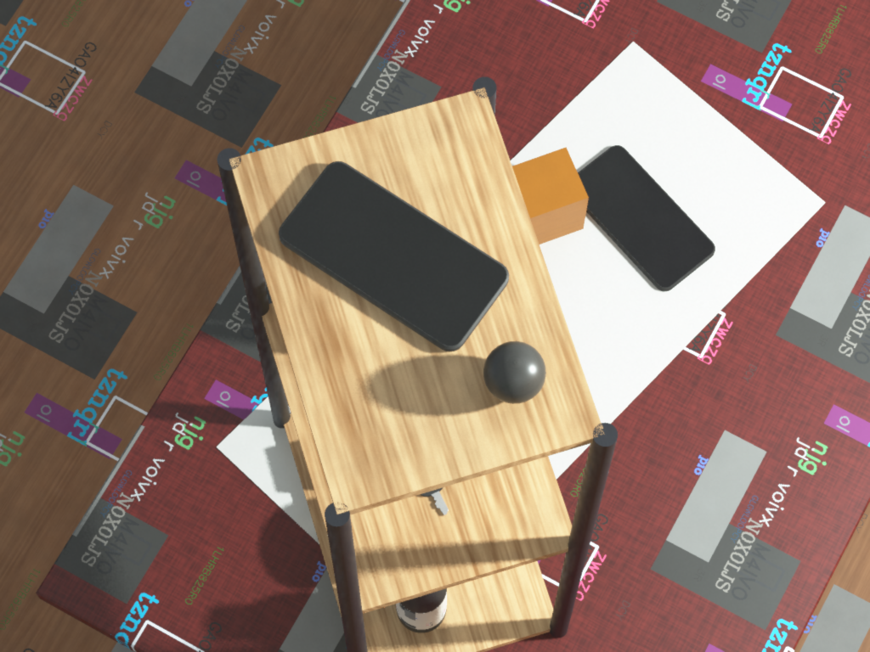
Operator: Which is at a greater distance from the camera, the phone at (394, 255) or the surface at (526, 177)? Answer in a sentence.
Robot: It would be the surface at (526, 177).
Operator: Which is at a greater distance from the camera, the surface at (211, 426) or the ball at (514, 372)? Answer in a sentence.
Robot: It would be the surface at (211, 426).
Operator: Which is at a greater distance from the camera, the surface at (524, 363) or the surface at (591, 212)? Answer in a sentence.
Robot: It would be the surface at (591, 212).
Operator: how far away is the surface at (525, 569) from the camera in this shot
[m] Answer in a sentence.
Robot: That's 2.20 m.
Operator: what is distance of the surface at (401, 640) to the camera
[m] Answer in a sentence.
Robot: The surface at (401, 640) sits about 2.17 m away.
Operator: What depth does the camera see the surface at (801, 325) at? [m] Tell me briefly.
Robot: Somewhere near 2.29 m.
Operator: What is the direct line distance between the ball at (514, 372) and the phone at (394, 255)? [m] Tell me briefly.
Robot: About 0.13 m.
